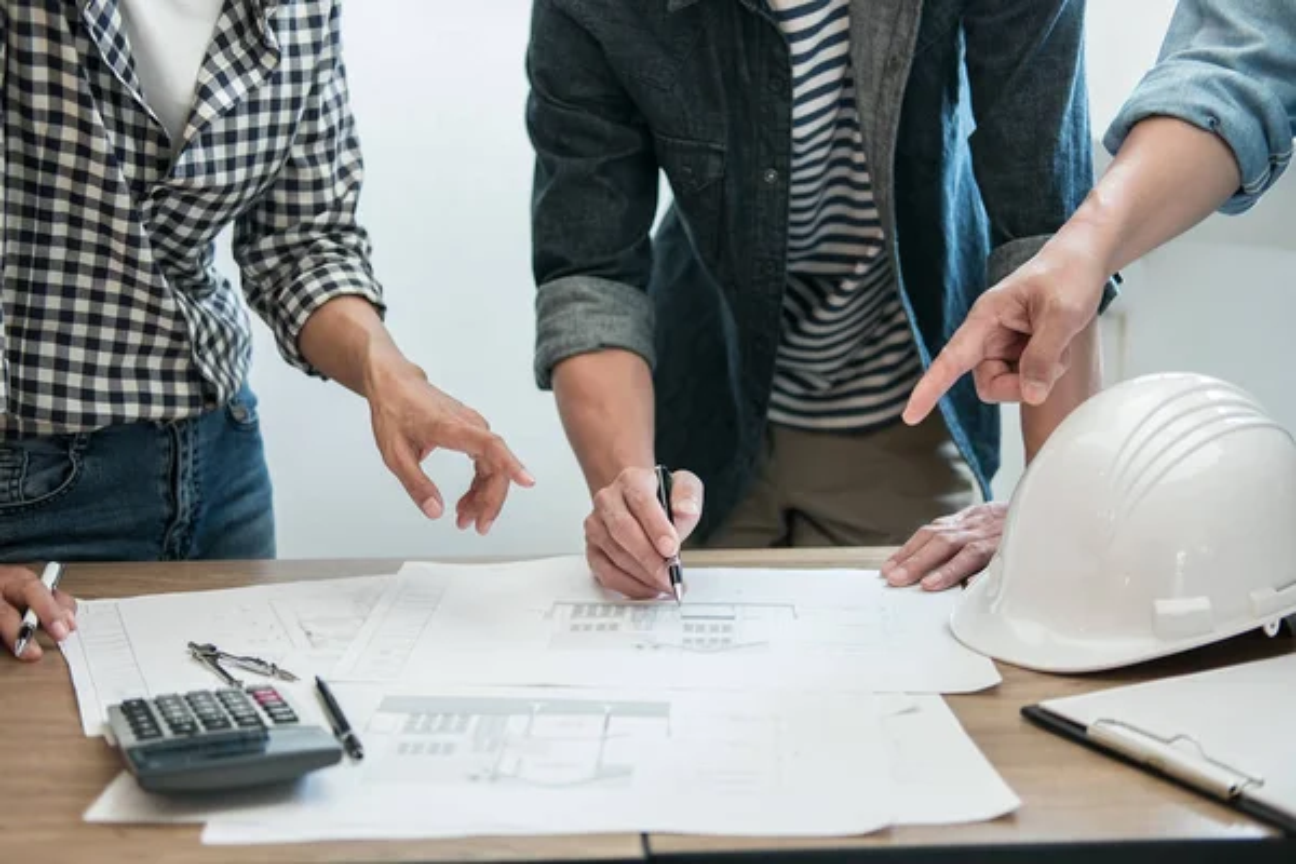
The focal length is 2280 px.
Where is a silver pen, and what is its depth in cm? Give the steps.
Pixel: (670, 517)
Edges: (659, 465), (679, 603)
Size in the image = sqrt((679 - 659)**2 + (603 - 465)**2) = 139 px
Physical size ~ 10.3 cm
Distance from the camera = focal length * physical size / size in the image = 2280 * 10.3 / 139 = 168.9 cm
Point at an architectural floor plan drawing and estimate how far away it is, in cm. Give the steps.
Pixel: (662, 636)
Edges: (363, 629), (992, 668)
Size in the image = sqrt((992 - 363)**2 + (668 - 629)**2) = 630 px
Physical size ~ 44.6 cm
Distance from the camera = focal length * physical size / size in the image = 2280 * 44.6 / 630 = 161.4 cm
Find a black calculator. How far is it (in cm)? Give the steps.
Pixel: (217, 739)
Edges: (113, 737), (340, 746)
Size in the image = sqrt((340 - 113)**2 + (746 - 737)**2) = 227 px
Physical size ~ 13.7 cm
Distance from the camera = focal length * physical size / size in the image = 2280 * 13.7 / 227 = 137.6 cm
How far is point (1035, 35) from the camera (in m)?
1.828
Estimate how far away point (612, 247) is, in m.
1.966
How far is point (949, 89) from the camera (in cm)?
191.4
